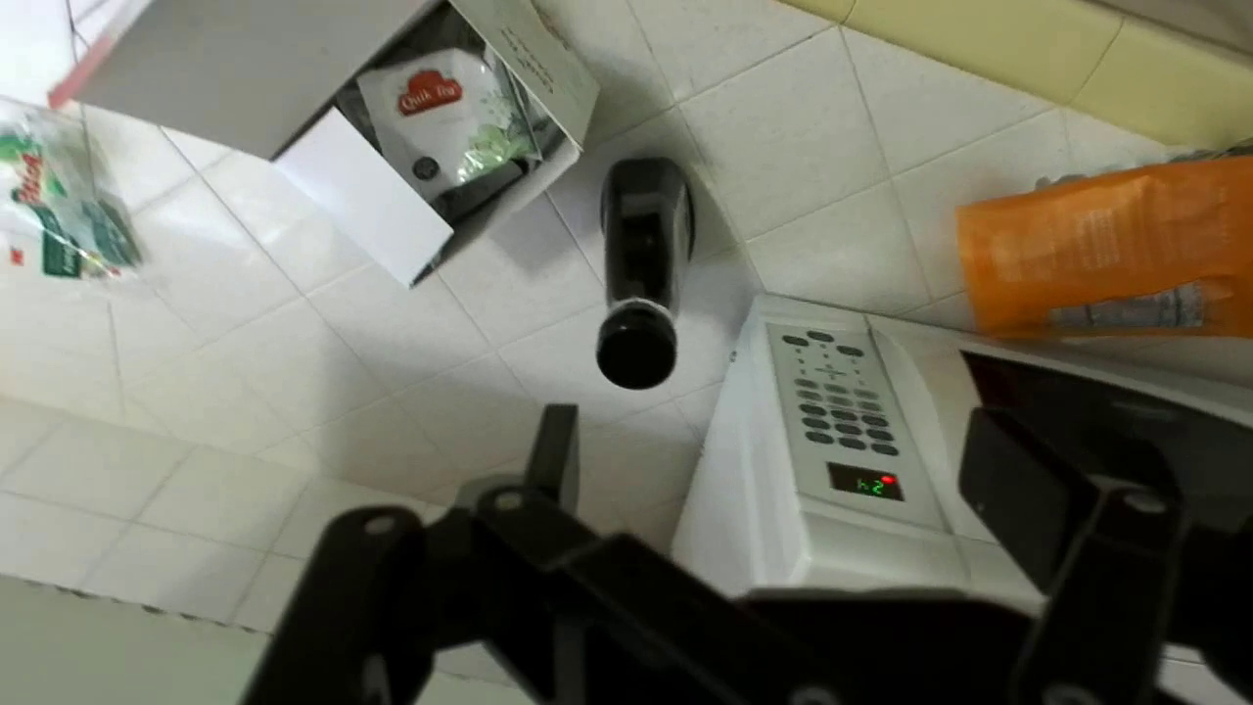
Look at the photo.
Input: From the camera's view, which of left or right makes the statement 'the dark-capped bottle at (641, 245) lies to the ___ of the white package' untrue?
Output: left
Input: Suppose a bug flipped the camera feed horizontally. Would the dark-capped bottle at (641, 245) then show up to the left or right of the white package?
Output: left
